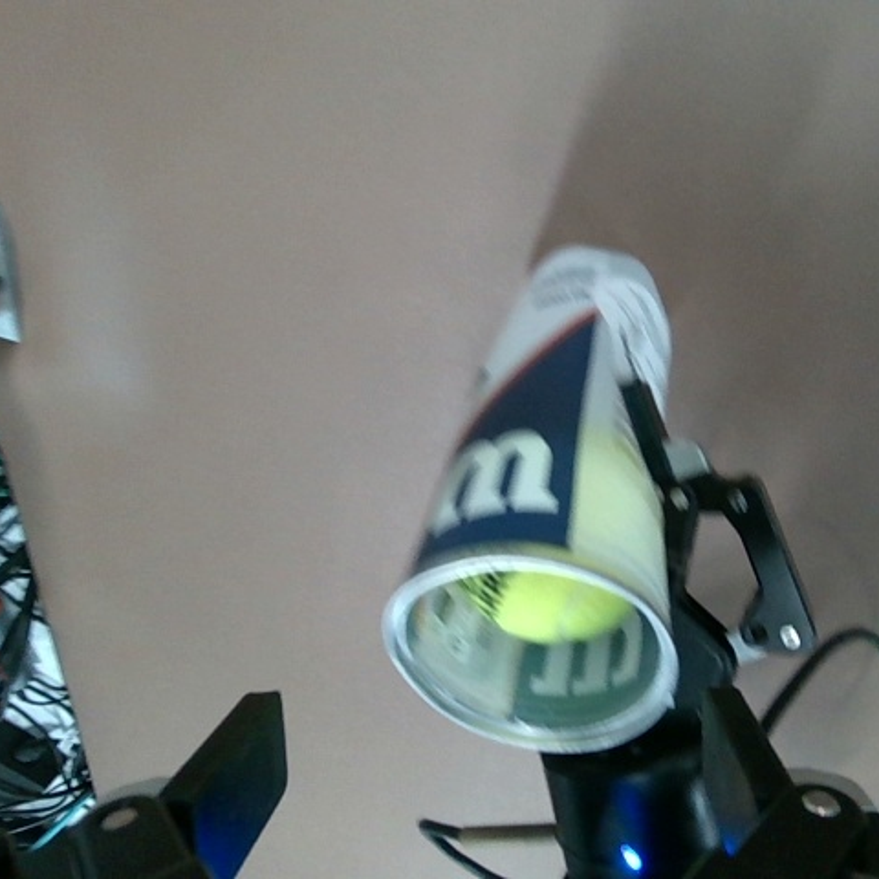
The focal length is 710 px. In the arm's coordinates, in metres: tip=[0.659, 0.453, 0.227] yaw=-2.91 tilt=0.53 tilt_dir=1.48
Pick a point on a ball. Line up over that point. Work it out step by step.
Ball: at (533, 603)
Going straight down, the gripper lands at: (529, 563)
Offset right in the image: about 0.001 m
Offset up in the image: about -0.018 m
Image right, in the arm's axes = (cos(yaw), sin(yaw)) = (cos(-2.91), sin(-2.91)) = (-0.973, -0.230)
Image up, in the arm's axes = (-sin(yaw), cos(yaw)) = (0.230, -0.973)
Move = offset right * image right + offset up * image up = 0.001 * (-0.973, -0.230) + (-0.018) * (0.230, -0.973) = (-0.005, 0.017) m
Target = tip + move = (0.659, 0.453) + (-0.005, 0.017) = (0.654, 0.470) m
Distance to move = sqrt((-0.005)^2 + 0.017^2) = 0.018 m
Lined up to begin with (within 0.02 m)? 0.018 < 0.02, so yes
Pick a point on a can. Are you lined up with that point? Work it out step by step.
Can: at (519, 477)
Going straight down, the gripper lands at: (529, 563)
Offset right in the image: about -0.004 m
Offset up in the image: about 0.023 m
Image right, in the arm's axes = (cos(yaw), sin(yaw)) = (cos(-2.91), sin(-2.91)) = (-0.973, -0.230)
Image up, in the arm's axes = (-sin(yaw), cos(yaw)) = (0.230, -0.973)
Move = offset right * image right + offset up * image up = -0.004 * (-0.973, -0.230) + 0.023 * (0.230, -0.973) = (0.009, -0.021) m
Target = tip + move = (0.659, 0.453) + (0.009, -0.021) = (0.668, 0.432) m
Distance to move = sqrt(0.009^2 + (-0.021)^2) = 0.023 m
Lined up (within 0.02 m)? 0.023 >= 0.02, so no
